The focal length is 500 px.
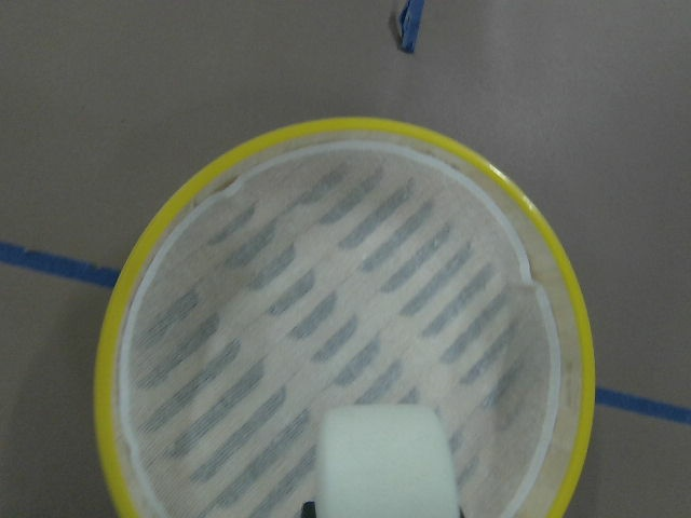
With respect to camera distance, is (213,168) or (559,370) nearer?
(213,168)

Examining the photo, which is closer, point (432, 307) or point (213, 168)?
point (213, 168)

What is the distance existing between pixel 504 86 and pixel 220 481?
0.933 feet

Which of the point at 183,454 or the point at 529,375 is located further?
the point at 529,375

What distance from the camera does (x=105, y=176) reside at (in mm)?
262

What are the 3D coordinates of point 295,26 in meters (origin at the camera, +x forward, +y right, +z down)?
(0.300, -0.030, -0.141)

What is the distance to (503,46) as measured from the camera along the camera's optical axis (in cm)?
33.1

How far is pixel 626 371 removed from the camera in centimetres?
31.2

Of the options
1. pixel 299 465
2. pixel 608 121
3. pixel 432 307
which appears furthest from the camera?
pixel 608 121

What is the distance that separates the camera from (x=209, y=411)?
9.05 inches

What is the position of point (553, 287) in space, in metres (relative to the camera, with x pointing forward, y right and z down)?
(0.252, 0.104, 0.013)

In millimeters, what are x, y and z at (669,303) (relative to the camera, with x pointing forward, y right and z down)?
(327, 212, 27)

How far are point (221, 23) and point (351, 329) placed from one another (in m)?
0.19

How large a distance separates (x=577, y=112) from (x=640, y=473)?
9.12 inches

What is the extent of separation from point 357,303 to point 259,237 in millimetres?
59

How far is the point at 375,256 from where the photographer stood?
0.26 metres

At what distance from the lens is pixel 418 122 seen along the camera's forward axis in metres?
0.31

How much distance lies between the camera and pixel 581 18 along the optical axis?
0.35m

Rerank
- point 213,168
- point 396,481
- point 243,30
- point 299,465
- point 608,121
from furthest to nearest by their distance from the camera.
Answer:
point 608,121 → point 243,30 → point 299,465 → point 213,168 → point 396,481

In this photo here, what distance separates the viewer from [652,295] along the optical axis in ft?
1.07

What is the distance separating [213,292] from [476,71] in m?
0.22

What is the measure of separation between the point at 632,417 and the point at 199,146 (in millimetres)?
303

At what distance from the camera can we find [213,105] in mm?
280
